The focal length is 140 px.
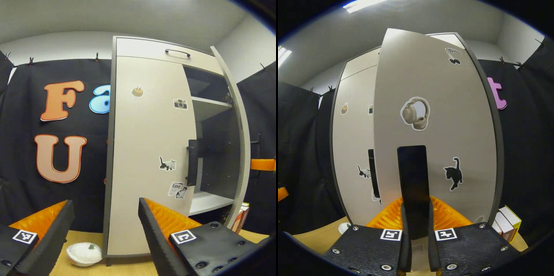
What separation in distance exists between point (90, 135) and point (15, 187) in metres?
0.609

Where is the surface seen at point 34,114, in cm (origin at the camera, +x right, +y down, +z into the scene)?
(-61.9, -16.8, 68.2)

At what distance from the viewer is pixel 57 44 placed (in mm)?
1245

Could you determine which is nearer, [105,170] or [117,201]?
[117,201]

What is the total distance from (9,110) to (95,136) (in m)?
0.593

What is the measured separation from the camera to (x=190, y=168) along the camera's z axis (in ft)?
1.187

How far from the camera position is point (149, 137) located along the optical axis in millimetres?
389

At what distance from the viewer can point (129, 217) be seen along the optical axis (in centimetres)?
34.8

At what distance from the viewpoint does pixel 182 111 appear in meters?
0.422

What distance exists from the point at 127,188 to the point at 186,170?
0.182 m

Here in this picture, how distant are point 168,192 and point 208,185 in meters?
0.404

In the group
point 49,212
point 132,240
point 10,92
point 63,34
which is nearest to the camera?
point 49,212

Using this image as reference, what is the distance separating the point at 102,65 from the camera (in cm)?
87.2

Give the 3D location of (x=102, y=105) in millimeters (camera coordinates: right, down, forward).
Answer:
(-208, -220, 808)

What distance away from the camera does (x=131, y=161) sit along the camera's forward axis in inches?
14.57

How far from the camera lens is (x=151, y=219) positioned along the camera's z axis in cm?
10.3

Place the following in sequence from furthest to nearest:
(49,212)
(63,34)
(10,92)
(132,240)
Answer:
(63,34) → (10,92) → (132,240) → (49,212)

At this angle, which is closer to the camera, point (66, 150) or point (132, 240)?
point (132, 240)

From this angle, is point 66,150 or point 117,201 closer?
point 117,201

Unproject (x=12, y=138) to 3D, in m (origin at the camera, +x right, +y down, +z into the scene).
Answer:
(-0.719, 0.004, 0.584)

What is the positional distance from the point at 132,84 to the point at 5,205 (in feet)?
3.192

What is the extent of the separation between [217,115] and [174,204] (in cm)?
53.3

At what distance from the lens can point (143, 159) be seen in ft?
1.235
